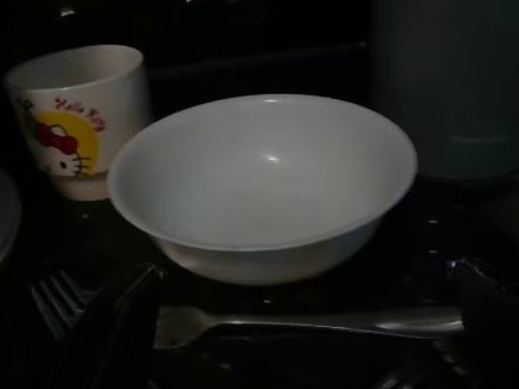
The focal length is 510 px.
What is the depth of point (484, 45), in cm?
27.2
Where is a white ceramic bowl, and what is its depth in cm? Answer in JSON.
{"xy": [258, 190], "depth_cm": 30.5}
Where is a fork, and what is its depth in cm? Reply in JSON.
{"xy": [183, 325], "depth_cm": 23.5}
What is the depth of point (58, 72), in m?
0.32
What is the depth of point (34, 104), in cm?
28.5
